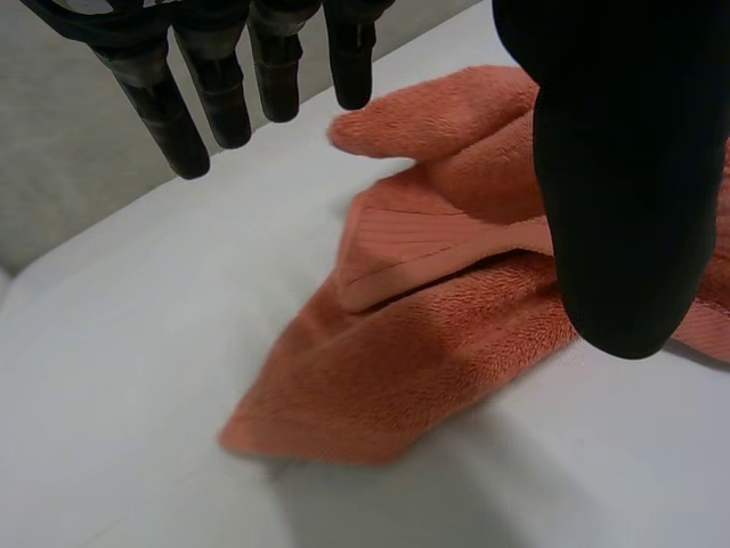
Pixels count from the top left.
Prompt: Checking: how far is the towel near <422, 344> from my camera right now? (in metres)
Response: 0.25

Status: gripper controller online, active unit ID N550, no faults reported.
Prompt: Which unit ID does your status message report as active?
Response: The active unit ID is N550.

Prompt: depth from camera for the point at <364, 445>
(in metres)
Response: 0.24

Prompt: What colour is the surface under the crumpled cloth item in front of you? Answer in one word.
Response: White

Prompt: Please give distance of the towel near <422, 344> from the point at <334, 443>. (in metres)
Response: 0.07

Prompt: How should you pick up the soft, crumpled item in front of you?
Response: Pinch a fold and lift gently

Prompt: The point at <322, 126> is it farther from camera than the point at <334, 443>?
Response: yes

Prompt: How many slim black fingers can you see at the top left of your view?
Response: Four fingers

